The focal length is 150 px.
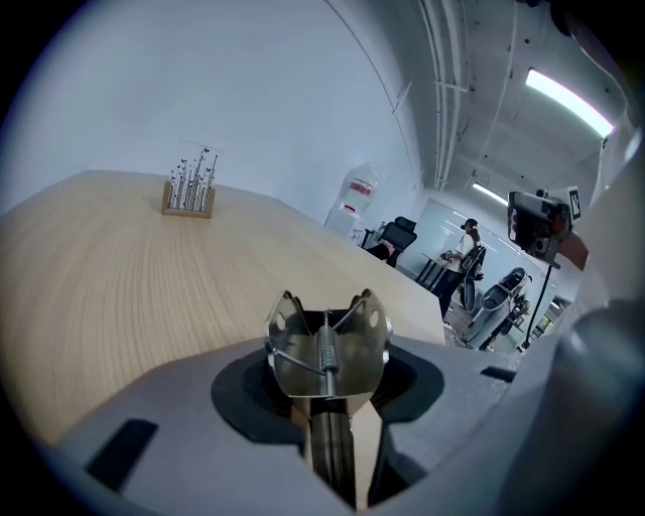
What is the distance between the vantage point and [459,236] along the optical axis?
3555 mm

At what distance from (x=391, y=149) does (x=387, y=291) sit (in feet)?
6.928

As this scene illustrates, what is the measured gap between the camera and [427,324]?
26.7cm

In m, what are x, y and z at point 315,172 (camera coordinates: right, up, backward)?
(-0.063, 0.636, -1.082)

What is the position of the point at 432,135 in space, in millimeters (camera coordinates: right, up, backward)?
(2400, 2660, -2405)

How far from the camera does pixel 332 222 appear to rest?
146.1cm

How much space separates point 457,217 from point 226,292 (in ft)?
17.797

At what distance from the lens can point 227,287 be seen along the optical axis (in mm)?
151

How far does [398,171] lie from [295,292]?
272.3cm

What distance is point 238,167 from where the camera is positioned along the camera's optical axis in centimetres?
67.7

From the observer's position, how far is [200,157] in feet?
0.741

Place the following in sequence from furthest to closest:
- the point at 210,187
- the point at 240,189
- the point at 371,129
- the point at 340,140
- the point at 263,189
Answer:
the point at 371,129 > the point at 340,140 > the point at 263,189 > the point at 240,189 > the point at 210,187

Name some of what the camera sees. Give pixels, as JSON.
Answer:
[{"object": "small metal clip", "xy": [328, 344]}]

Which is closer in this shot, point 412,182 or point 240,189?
point 240,189

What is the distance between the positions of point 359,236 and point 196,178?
1473mm

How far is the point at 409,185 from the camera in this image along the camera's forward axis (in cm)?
290.1

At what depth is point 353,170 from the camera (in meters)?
1.333

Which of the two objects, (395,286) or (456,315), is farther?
(456,315)
